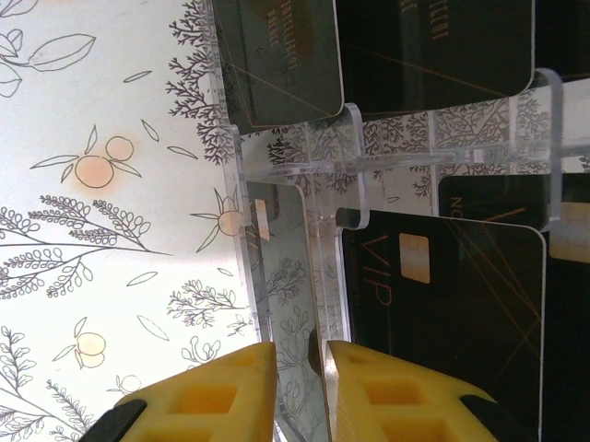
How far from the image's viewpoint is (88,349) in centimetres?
12.5

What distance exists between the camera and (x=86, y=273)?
0.396 feet

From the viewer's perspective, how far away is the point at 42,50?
108 millimetres

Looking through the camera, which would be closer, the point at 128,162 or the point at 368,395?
the point at 368,395

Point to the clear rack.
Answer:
(387, 152)

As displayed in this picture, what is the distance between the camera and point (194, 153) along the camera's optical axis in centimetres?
11.9

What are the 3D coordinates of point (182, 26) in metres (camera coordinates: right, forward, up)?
(-0.036, 0.112, 0.061)

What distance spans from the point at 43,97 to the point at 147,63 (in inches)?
1.30

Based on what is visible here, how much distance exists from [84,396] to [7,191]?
0.075 meters

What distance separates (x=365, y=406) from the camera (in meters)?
0.061

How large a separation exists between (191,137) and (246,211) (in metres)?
0.030

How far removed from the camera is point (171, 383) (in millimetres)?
69

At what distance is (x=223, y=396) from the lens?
0.233ft

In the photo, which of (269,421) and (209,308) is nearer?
(269,421)

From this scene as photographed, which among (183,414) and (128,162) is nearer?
(183,414)

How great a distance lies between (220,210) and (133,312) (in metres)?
0.047

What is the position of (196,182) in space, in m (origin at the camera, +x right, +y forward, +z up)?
(-0.034, 0.121, 0.013)

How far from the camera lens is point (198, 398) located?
0.071 metres

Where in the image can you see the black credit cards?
[442,314]
